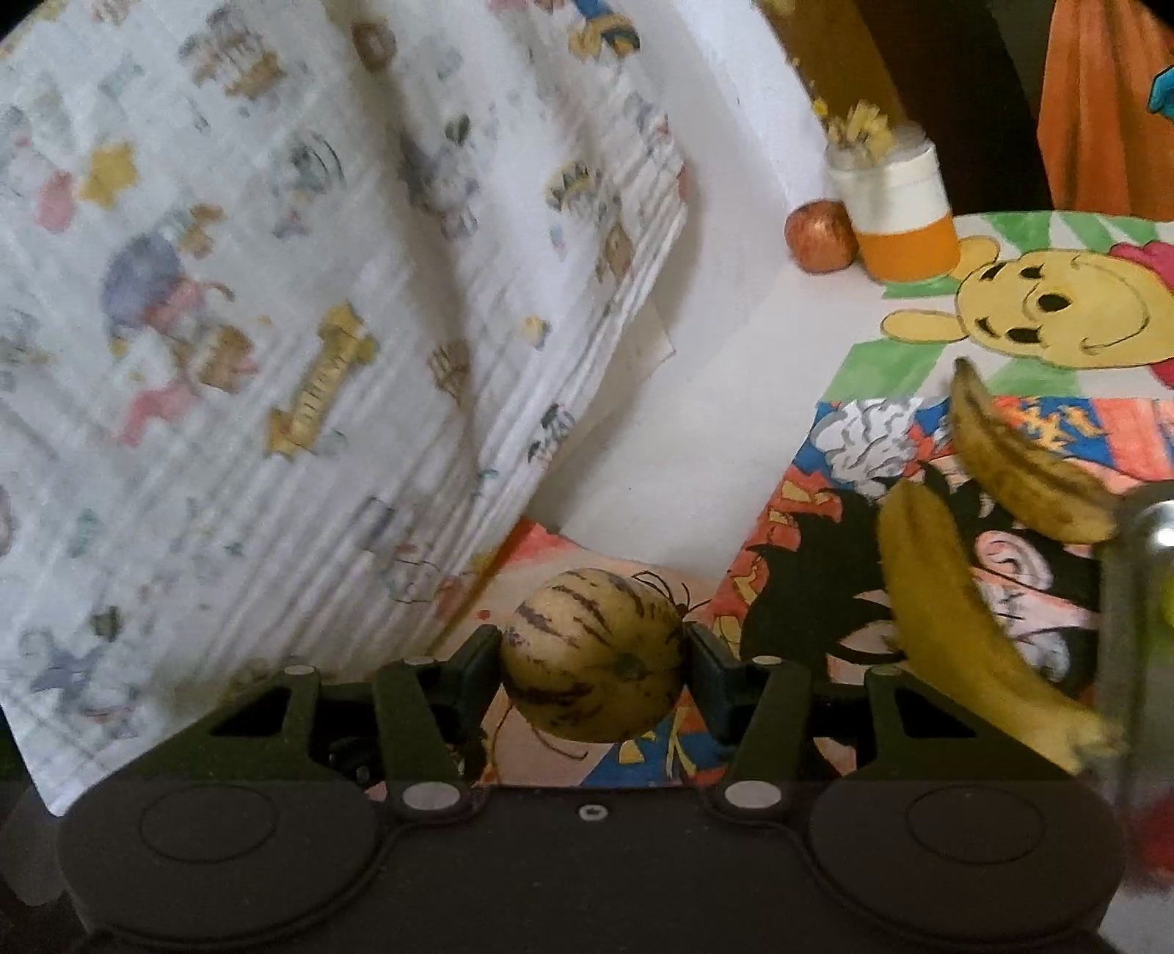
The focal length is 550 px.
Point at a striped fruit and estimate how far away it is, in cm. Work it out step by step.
Position in the image: (593, 654)
Opposite edges: (501, 655), (683, 655)
Size in pixels = 683 - 501 = 182 px
Real size ≈ 4.2 cm
Depth = focal length × real size / size in pixels = 550 × 4.2 / 182 = 12.7 cm
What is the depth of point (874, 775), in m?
0.06
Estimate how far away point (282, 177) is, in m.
0.18
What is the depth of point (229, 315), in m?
0.18
